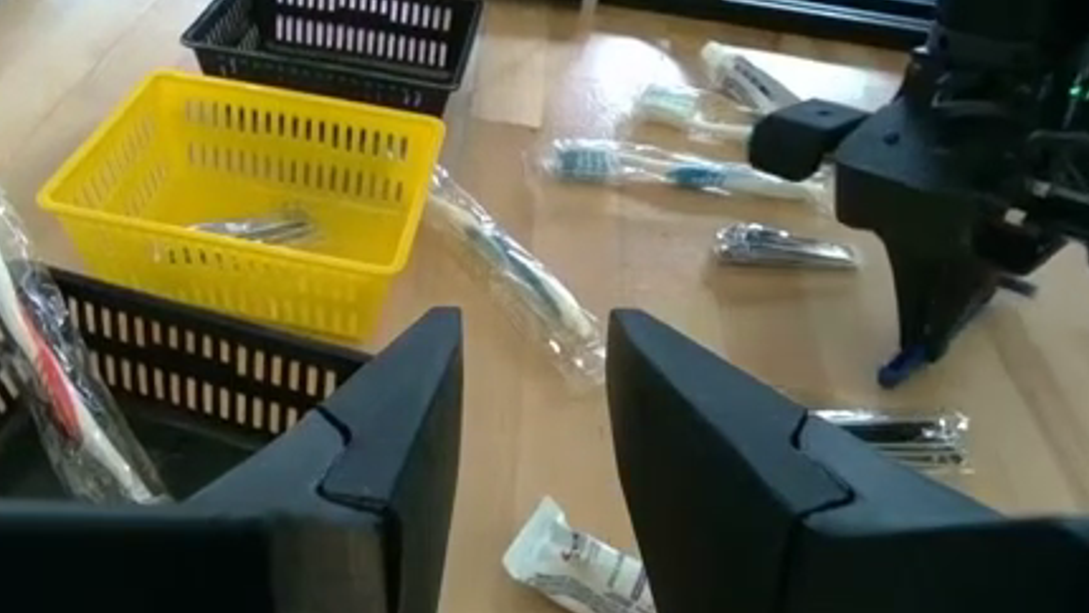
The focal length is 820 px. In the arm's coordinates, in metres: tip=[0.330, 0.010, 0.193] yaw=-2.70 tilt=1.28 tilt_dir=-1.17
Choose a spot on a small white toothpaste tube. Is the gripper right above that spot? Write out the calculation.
Small white toothpaste tube: pixel (563, 561)
Going straight down, the gripper lands: below the picture
Offset right in the picture: about 0.050 m
Offset up in the picture: about 0.073 m
Picture right, in the arm's axes = (cos(yaw), sin(yaw)) = (cos(-2.70), sin(-2.70)) = (-0.904, -0.427)
Picture up, in the arm's axes = (-sin(yaw), cos(yaw)) = (0.427, -0.904)
Move = offset right * picture right + offset up * picture up = 0.050 * (-0.904, -0.427) + 0.073 * (0.427, -0.904) = (-0.014, -0.087) m
New position = tip + move = (0.330, 0.010) + (-0.014, -0.087) = (0.316, -0.077) m
Length of the move = sqrt((-0.014)^2 + (-0.087)^2) = 0.088 m
Lined up (within 0.02 m)? 0.088 >= 0.02, so no
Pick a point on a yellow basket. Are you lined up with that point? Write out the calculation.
Yellow basket: pixel (214, 150)
Going straight down, the gripper lands: below the picture
Offset right in the picture: about -0.114 m
Offset up in the picture: about 0.281 m
Picture right, in the arm's axes = (cos(yaw), sin(yaw)) = (cos(-2.70), sin(-2.70)) = (-0.904, -0.427)
Picture up, in the arm's axes = (-sin(yaw), cos(yaw)) = (0.427, -0.904)
Move = offset right * picture right + offset up * picture up = -0.114 * (-0.904, -0.427) + 0.281 * (0.427, -0.904) = (0.223, -0.205) m
New position = tip + move = (0.330, 0.010) + (0.223, -0.205) = (0.553, -0.195) m
Length of the move = sqrt(0.223^2 + (-0.205)^2) = 0.303 m
Lined up (within 0.02 m)? 0.303 >= 0.02, so no
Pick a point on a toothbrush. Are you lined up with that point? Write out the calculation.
Toothbrush: pixel (79, 424)
Going straight down, the gripper lands: below the picture
Offset right in the picture: about -0.114 m
Offset up in the picture: about 0.095 m
Picture right, in the arm's axes = (cos(yaw), sin(yaw)) = (cos(-2.70), sin(-2.70)) = (-0.904, -0.427)
Picture up, in the arm's axes = (-sin(yaw), cos(yaw)) = (0.427, -0.904)
Move = offset right * picture right + offset up * picture up = -0.114 * (-0.904, -0.427) + 0.095 * (0.427, -0.904) = (0.144, -0.037) m
New position = tip + move = (0.330, 0.010) + (0.144, -0.037) = (0.474, -0.027) m
Length of the move = sqrt(0.144^2 + (-0.037)^2) = 0.149 m
Lined up (within 0.02 m)? 0.149 >= 0.02, so no
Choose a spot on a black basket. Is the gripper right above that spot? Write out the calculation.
Black basket: pixel (365, 41)
Going straight down, the gripper lands: below the picture
Offset right in the picture: about -0.047 m
Offset up in the picture: about 0.413 m
Picture right, in the arm's axes = (cos(yaw), sin(yaw)) = (cos(-2.70), sin(-2.70)) = (-0.904, -0.427)
Picture up, in the arm's axes = (-sin(yaw), cos(yaw)) = (0.427, -0.904)
Move = offset right * picture right + offset up * picture up = -0.047 * (-0.904, -0.427) + 0.413 * (0.427, -0.904) = (0.219, -0.353) m
New position = tip + move = (0.330, 0.010) + (0.219, -0.353) = (0.549, -0.343) m
Length of the move = sqrt(0.219^2 + (-0.353)^2) = 0.415 m
Lined up (within 0.02 m)? 0.415 >= 0.02, so no
